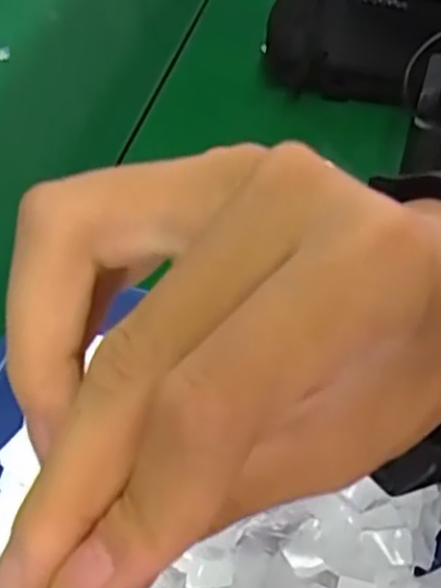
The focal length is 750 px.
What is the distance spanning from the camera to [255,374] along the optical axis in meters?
0.12

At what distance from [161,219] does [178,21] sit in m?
0.70

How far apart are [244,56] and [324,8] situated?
0.19 metres

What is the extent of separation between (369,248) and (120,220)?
0.157 ft

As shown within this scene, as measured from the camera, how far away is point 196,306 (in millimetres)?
138

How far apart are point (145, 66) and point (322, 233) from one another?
0.74 m

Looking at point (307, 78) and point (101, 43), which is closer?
point (307, 78)

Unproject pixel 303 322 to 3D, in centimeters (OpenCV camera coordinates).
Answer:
(1.4, 0.5, 12.3)

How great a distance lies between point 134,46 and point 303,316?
0.75 m

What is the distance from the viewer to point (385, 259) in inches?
5.08

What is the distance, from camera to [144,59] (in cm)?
82.4

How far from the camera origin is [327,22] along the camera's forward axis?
1.685ft

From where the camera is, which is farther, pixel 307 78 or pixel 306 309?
pixel 307 78

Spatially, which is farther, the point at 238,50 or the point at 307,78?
the point at 238,50

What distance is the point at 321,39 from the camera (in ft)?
1.70

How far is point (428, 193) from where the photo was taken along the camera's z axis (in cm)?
22.1

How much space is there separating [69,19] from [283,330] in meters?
0.76

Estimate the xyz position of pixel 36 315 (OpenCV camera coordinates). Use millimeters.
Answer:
(-35, 4, 143)

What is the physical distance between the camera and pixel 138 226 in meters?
0.15

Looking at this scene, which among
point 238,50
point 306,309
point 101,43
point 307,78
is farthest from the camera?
point 101,43

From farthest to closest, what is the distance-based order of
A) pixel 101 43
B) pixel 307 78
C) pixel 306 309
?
pixel 101 43
pixel 307 78
pixel 306 309

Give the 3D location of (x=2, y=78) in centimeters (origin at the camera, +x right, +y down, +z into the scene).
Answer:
(-16.5, -16.1, 57.5)

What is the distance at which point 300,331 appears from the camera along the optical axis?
12.3 centimetres
